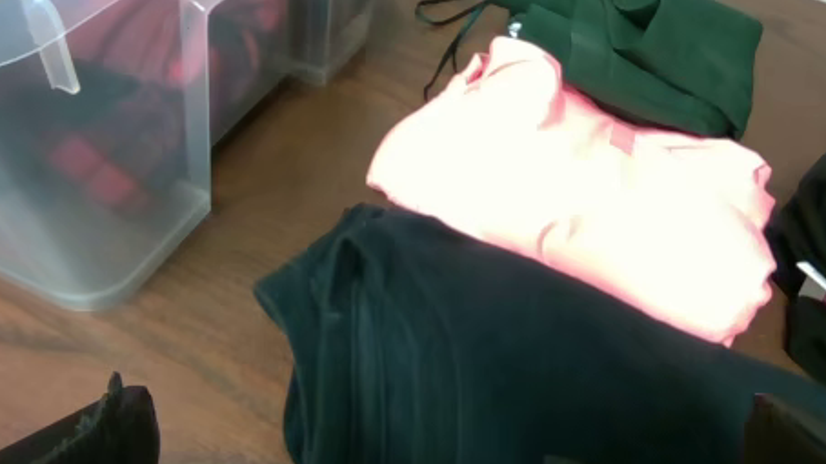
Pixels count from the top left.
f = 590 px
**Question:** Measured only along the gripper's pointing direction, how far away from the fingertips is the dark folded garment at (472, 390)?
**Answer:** Estimated 6.8 centimetres.

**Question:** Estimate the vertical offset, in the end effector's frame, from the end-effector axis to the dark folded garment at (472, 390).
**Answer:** Move 4.7 centimetres down.

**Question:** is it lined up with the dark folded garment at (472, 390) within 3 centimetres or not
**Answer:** no

